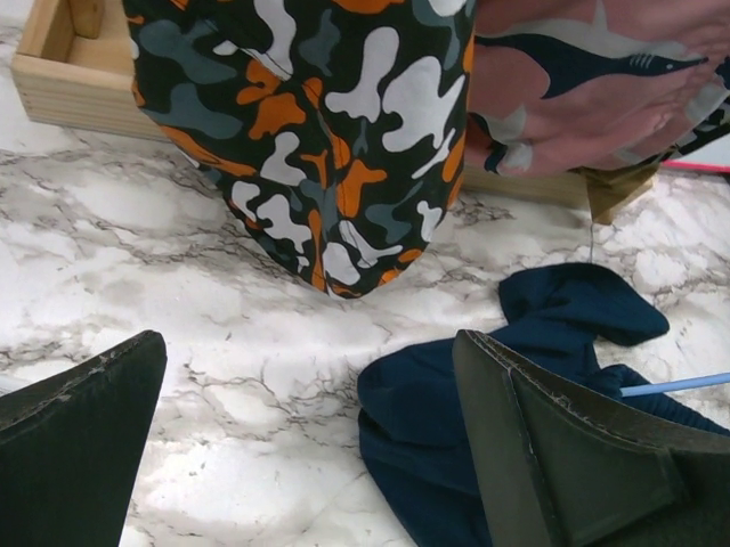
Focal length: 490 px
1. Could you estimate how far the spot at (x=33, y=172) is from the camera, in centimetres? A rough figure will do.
36 centimetres
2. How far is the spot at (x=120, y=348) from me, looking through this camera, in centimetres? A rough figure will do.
12 centimetres
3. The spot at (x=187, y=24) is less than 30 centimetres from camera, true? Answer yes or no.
Yes
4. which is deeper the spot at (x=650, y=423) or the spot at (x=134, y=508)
The spot at (x=134, y=508)
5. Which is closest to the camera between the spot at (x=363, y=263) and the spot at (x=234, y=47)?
The spot at (x=234, y=47)
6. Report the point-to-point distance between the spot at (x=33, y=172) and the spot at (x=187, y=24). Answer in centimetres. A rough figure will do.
24 centimetres
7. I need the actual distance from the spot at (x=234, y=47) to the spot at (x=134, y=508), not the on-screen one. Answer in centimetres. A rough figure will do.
27 centimetres
